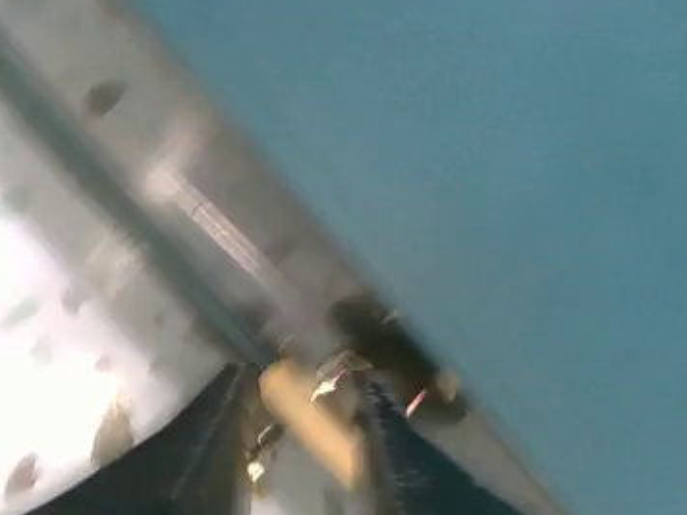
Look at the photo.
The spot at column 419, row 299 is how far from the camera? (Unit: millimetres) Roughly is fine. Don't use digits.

one hundred thirty-nine millimetres

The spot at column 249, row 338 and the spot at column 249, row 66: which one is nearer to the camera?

the spot at column 249, row 66

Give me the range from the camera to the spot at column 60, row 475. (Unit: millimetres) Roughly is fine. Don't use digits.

two hundred fifty-two millimetres

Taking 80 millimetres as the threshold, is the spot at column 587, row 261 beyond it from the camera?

yes

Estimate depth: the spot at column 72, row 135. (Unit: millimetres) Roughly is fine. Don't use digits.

one hundred eighty-seven millimetres

